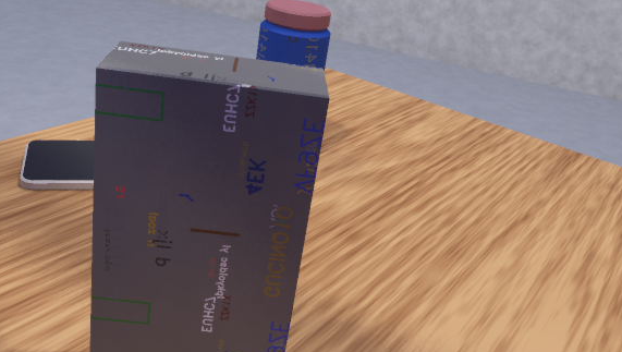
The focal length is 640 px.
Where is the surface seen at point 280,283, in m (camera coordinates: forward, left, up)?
(0.281, 0.013, -0.047)

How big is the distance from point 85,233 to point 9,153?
141mm

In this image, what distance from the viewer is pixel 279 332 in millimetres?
293

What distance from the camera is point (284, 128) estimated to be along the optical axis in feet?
0.816

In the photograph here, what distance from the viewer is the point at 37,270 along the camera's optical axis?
1.289ft

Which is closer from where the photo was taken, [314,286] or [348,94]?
[314,286]

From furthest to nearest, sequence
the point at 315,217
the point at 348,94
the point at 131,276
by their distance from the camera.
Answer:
the point at 348,94 → the point at 315,217 → the point at 131,276

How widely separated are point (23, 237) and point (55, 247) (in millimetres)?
25

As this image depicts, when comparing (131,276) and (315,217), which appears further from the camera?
(315,217)

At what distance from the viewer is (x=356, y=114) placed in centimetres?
73.6

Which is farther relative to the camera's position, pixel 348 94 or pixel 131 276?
pixel 348 94

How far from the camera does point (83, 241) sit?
0.428m

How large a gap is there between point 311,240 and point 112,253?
0.222 meters

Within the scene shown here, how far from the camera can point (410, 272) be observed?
17.99 inches

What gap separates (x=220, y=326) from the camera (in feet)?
0.950

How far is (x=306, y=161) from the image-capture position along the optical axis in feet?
0.838

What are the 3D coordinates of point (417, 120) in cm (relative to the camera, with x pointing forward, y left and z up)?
(75.1, -12.5, 6.5)

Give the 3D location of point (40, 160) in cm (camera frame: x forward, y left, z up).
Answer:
(50.2, 21.4, 1.2)

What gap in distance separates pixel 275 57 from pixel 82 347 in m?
0.297

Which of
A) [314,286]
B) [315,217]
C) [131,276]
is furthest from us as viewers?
[315,217]

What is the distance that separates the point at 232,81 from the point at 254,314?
10.8 centimetres

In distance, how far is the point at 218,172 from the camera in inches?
10.08

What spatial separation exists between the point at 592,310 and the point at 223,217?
305mm
